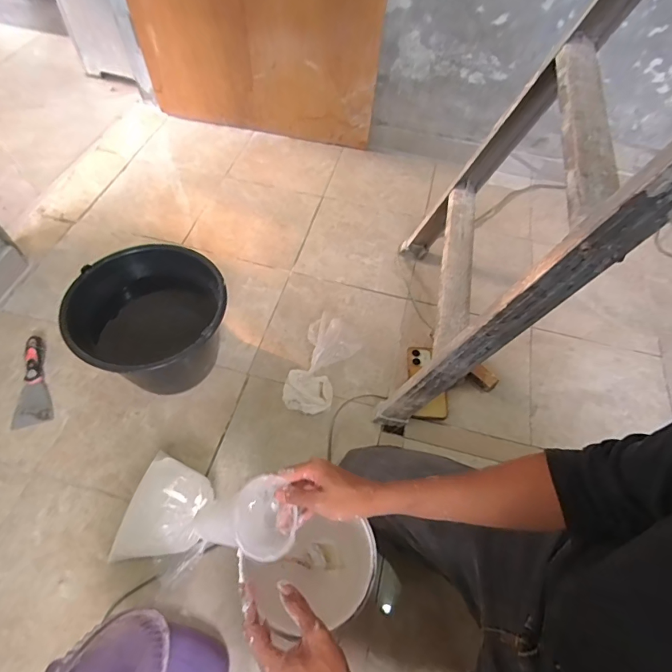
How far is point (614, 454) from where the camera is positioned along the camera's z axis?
1.285 ft

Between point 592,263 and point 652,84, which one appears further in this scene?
point 652,84

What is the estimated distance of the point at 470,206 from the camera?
858mm

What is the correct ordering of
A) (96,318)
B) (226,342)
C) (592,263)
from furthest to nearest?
(226,342) > (96,318) > (592,263)

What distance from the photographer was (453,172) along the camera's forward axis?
1.27m

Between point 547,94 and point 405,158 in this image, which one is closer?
point 547,94

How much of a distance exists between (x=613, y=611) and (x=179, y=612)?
24.01 inches

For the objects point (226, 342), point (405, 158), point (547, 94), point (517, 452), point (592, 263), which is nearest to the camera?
point (592, 263)

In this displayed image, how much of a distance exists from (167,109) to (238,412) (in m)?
1.06

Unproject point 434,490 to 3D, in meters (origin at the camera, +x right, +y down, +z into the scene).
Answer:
(0.111, 0.175, 0.477)

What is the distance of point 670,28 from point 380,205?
2.398ft

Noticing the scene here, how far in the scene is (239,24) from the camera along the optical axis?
1102 mm

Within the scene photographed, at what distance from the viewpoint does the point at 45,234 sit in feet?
3.43

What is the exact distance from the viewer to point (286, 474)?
0.52m

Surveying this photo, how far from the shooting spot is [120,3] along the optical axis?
3.757 ft

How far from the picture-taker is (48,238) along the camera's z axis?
103.8cm

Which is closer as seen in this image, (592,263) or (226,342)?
(592,263)

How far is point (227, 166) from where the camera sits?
128.8 centimetres

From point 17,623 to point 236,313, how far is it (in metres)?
0.64

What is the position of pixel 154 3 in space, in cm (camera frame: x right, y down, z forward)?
(-47.3, -86.9, 109.9)

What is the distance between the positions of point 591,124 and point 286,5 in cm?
88.7

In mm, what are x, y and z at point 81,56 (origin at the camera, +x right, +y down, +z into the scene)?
(-925, -1017, 1532)

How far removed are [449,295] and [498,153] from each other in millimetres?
301
